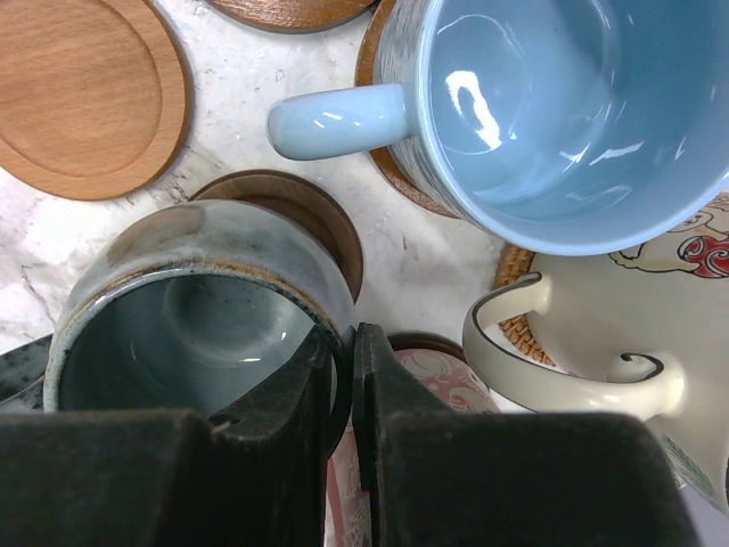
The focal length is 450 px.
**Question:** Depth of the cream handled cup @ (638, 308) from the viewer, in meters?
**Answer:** The depth is 0.150 m.

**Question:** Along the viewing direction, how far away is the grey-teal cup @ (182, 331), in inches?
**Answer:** Looks like 6.9 in.

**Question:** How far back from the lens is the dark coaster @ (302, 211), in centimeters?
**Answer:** Around 19.7 cm.

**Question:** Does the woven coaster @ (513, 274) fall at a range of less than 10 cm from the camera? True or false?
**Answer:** false

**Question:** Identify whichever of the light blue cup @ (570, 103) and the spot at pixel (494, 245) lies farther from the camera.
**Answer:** That's the spot at pixel (494, 245).

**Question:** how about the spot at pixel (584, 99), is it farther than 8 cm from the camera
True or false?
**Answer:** true

